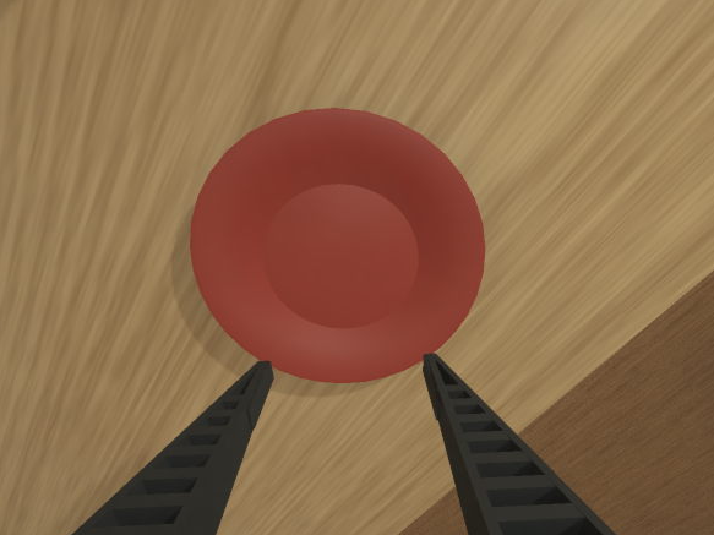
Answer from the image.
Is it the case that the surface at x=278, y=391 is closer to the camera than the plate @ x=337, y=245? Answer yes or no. no
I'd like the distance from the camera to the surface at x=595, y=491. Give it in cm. 147.5
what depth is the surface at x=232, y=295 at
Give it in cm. 20.9
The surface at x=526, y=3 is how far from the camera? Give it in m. 0.150
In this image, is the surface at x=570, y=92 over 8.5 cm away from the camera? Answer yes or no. yes
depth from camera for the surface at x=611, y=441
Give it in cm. 133.1
